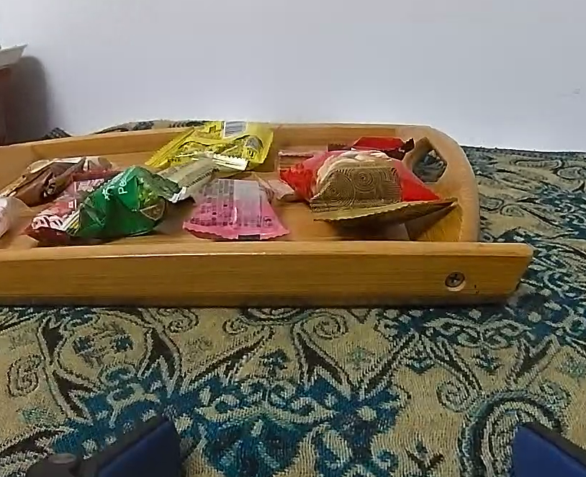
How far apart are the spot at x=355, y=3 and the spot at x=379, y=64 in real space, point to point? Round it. approx 8 cm
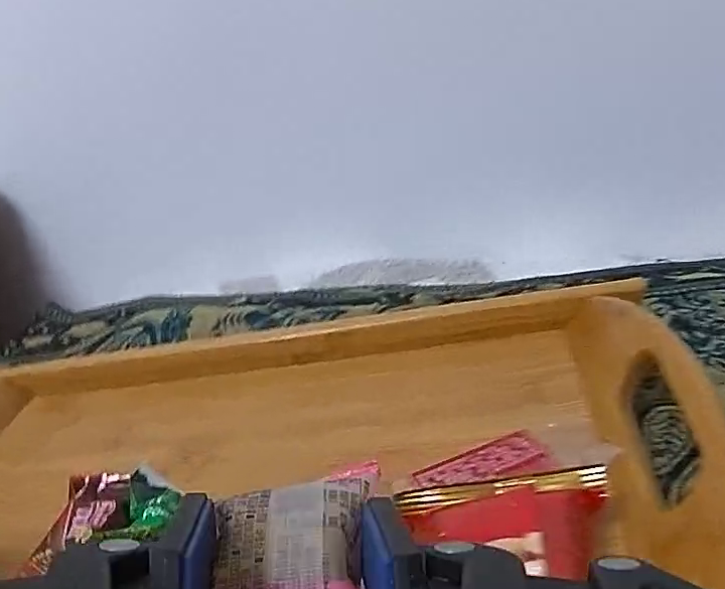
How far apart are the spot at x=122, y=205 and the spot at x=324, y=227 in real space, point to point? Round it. approx 17 cm
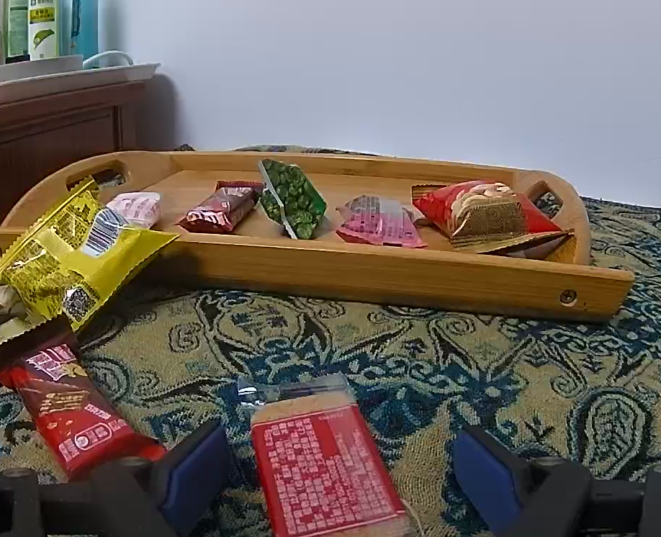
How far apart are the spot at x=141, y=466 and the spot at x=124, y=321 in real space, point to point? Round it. approx 15 cm
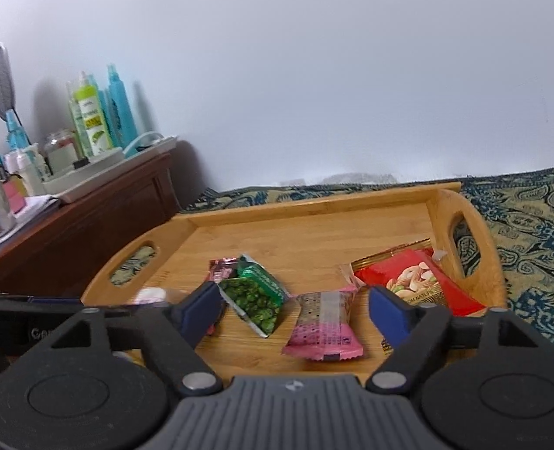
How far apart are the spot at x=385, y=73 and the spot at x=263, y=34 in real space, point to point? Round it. approx 22 cm
